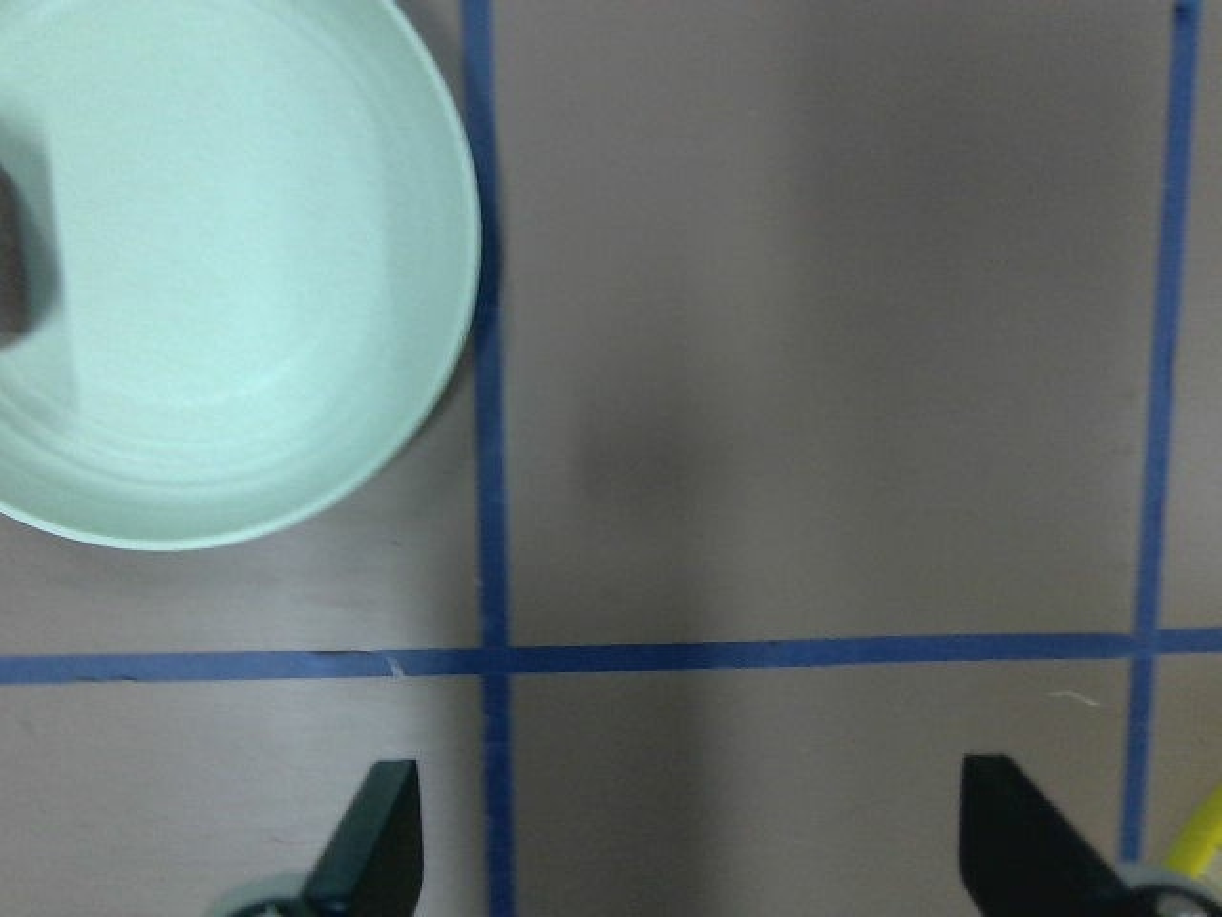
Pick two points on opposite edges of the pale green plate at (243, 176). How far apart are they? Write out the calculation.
Physical size: about 14.0 cm
Edge pixels: (31, 275), (476, 275)
Size in the image = 476 - 31 = 445 px
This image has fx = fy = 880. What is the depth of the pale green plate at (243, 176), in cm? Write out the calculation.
Depth = focal length * physical size / size in the image = 880 * 14.0 / 445 = 27.7 cm
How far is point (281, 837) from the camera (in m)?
0.313
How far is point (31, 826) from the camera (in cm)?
30.9
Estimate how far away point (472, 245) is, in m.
0.282
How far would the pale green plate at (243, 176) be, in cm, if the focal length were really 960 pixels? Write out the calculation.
Depth = focal length * physical size / size in the image = 960 * 14.0 / 445 = 30.2 cm
